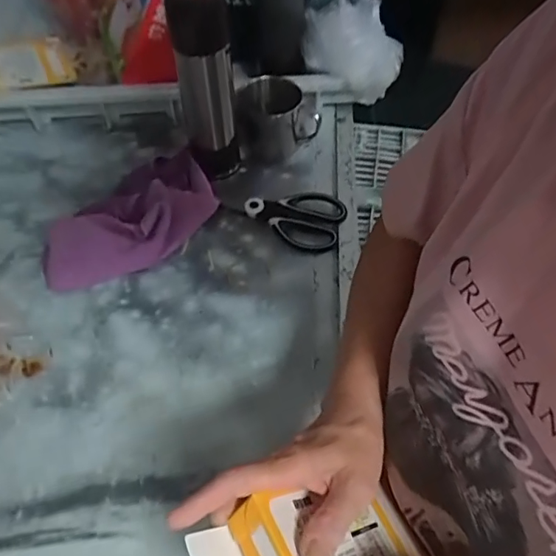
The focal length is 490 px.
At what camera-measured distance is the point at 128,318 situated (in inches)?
21.03

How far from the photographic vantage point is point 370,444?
333mm

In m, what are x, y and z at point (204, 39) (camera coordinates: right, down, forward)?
(-0.084, -0.273, 0.557)

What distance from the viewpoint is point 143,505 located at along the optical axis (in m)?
0.42

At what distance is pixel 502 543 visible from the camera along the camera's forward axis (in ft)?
0.85

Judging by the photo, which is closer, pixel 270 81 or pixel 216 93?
pixel 216 93

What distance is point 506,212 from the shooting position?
0.27 metres

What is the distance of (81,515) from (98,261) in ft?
0.88

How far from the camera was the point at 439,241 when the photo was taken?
0.34 meters

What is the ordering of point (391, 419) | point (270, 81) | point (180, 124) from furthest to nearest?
point (180, 124)
point (270, 81)
point (391, 419)

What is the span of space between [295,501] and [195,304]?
27.7cm

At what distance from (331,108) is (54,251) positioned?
433 millimetres

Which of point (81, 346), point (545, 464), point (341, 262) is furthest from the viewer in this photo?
point (341, 262)

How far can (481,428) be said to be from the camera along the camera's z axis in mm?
275

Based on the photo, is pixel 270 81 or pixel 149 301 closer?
pixel 149 301

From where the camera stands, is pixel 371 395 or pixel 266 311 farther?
pixel 266 311

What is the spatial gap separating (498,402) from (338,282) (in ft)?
0.98

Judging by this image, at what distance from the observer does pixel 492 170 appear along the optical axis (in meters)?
0.29

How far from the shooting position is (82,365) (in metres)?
0.50

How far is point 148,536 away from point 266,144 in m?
0.49

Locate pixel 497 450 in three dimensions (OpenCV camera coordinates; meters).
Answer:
(0.120, 0.094, 0.266)

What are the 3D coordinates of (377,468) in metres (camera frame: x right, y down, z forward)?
(0.067, 0.128, 0.327)

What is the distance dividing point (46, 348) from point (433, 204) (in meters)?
0.41
